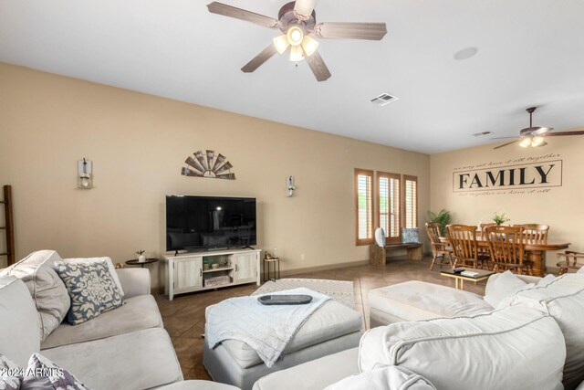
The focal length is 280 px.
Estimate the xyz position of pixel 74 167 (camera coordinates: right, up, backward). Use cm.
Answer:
(-273, 34, -346)

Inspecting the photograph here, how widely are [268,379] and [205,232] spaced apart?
328cm

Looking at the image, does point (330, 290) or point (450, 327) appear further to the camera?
point (330, 290)

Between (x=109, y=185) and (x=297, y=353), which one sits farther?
(x=109, y=185)

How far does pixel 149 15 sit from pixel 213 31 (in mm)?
516

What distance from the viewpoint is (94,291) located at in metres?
2.04

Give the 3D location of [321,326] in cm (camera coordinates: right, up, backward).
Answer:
(20, -90, -188)

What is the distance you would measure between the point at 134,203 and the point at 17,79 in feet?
6.11

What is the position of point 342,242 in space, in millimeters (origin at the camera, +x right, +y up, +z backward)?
(1087, -1019, -5910)

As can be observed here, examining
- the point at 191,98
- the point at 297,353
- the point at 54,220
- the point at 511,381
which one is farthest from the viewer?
the point at 191,98

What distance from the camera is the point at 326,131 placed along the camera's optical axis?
571 centimetres

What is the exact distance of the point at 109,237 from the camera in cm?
364

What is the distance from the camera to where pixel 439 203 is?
7531 mm

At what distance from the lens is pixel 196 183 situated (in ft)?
14.1

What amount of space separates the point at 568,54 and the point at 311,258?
4.48m

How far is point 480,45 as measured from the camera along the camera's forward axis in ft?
8.68

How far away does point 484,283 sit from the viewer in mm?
4434

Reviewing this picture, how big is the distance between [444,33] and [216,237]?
3.74 meters

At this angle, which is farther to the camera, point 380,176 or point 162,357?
point 380,176

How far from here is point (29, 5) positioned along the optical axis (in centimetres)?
221

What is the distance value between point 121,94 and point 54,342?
10.5 feet

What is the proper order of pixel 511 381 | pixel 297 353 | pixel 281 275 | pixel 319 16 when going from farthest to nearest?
pixel 281 275, pixel 319 16, pixel 297 353, pixel 511 381

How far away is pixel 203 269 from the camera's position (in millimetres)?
4047
